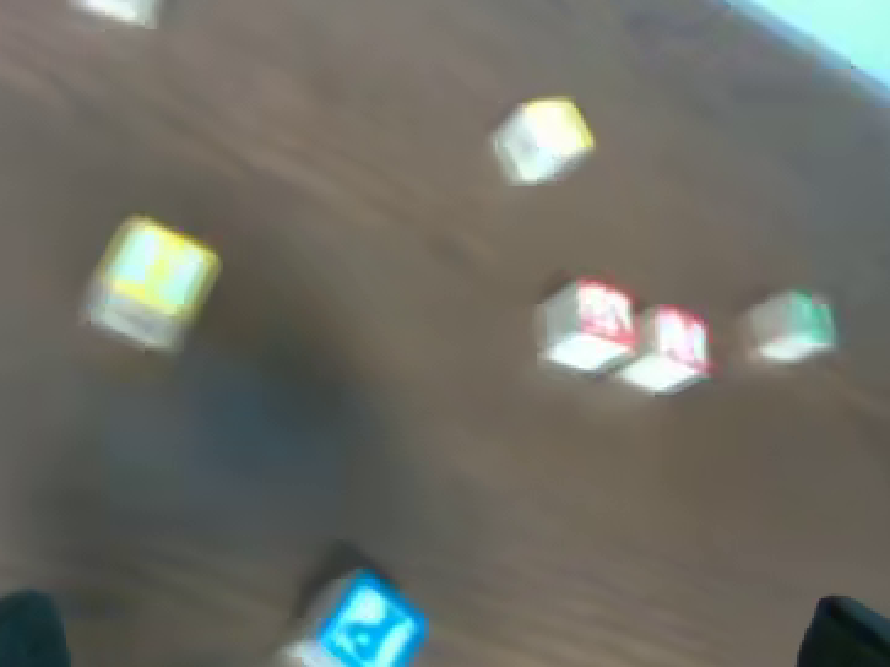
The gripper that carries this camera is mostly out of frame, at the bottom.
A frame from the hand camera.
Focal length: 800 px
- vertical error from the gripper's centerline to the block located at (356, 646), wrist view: Down by 0.126 m.
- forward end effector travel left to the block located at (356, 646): 0.118 m.
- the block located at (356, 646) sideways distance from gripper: Left by 0.022 m.
